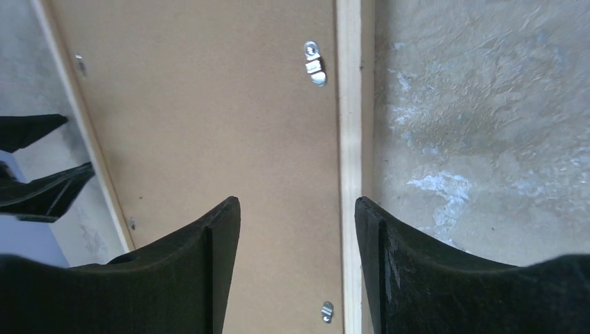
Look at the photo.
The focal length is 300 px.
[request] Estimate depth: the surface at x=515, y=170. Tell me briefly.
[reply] About 14.9 centimeters from the camera.
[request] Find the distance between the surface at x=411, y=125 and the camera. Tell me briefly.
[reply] It's roughly 16.7 centimeters from the lens.
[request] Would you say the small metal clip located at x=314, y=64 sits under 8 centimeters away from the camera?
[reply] nope
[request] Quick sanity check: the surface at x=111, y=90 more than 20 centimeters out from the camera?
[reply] yep
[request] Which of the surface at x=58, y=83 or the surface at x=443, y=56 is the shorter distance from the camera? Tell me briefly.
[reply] I'd say the surface at x=443, y=56.
